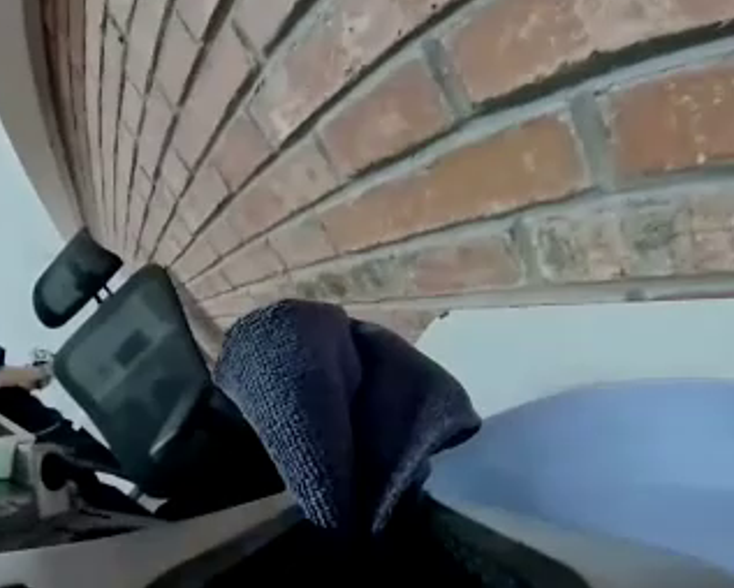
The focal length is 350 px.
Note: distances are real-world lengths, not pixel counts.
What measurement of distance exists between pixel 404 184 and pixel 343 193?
0.065m

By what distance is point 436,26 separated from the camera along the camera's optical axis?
0.521 feet

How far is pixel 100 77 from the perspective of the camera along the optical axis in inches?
16.62

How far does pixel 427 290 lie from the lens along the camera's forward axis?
11.87 inches

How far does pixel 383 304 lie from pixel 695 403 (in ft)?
0.921

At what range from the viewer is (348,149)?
25.3cm

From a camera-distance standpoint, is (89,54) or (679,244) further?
(89,54)

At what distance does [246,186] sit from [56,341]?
2.009 metres

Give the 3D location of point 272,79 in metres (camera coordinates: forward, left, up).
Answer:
(0.250, 0.074, 0.169)

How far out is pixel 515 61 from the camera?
148 millimetres

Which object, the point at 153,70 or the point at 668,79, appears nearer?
the point at 668,79

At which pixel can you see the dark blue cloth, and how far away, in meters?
(325,392), 0.091 meters

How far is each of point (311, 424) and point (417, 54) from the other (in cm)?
19.5

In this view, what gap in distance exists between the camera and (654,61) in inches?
4.30

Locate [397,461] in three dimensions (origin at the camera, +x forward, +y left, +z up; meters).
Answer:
(0.084, -0.008, -0.043)

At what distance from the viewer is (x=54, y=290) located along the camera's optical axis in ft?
2.730

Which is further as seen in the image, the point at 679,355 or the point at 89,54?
the point at 89,54

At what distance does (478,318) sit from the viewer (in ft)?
0.863
